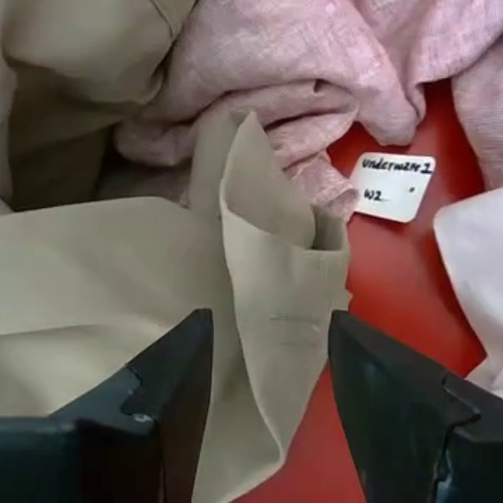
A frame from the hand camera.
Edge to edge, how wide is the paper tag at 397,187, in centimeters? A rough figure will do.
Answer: 4 centimeters wide.
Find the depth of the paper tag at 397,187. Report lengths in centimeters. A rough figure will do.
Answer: Estimated at 23 centimeters.
